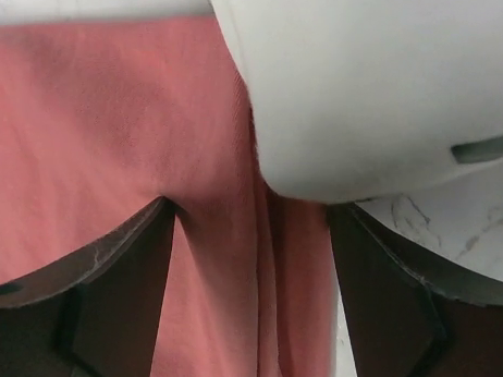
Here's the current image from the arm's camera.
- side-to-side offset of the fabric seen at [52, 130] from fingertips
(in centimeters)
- left 8.7 cm
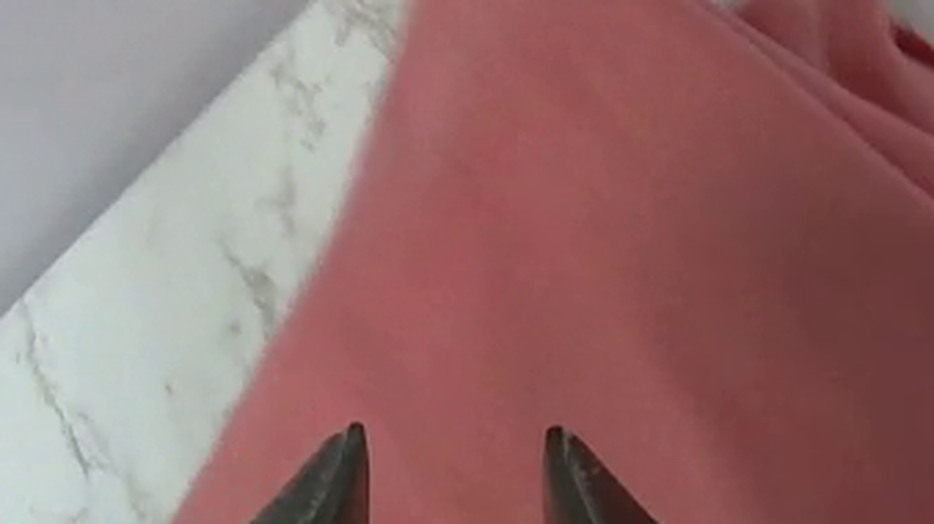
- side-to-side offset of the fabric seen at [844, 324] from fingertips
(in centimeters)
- right 5.6 cm
